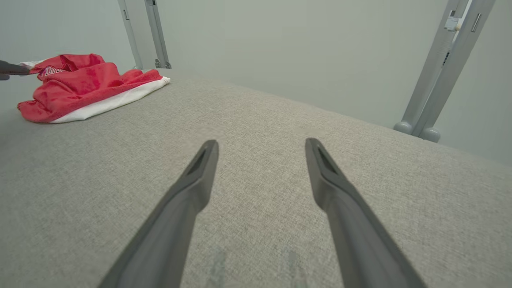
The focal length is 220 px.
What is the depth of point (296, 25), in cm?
61.2
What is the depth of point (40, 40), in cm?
64.2
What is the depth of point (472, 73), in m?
0.448
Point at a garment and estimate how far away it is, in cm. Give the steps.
Pixel: (70, 78)
Edge pixels: (37, 88), (162, 86)
Size in the image = √((162 - 37)² + (88 - 86)²) = 125 px
Actual size ≈ 20.7 cm
Depth = focal length × actual size / size in the image = 220 × 20.7 / 125 = 36.4 cm
